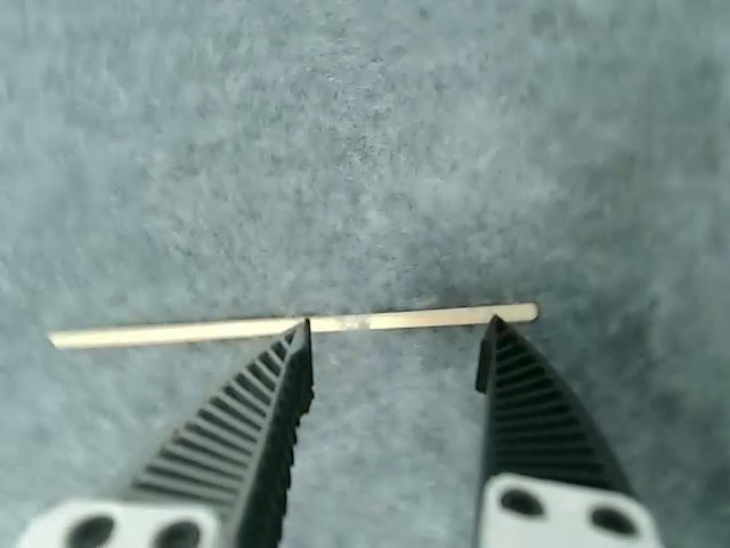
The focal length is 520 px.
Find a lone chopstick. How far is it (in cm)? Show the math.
Pixel: (172, 331)
Edge pixels: (49, 341), (538, 311)
Span in the image = sqrt((538 - 49)^2 + (341 - 311)^2) = 490 px
Physical span: about 17.5 cm
Depth = focal length * physical span / span in the image = 520 * 17.5 / 490 = 18.6 cm
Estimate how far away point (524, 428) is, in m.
0.092
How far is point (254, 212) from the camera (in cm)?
18.7
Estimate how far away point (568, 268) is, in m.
0.157
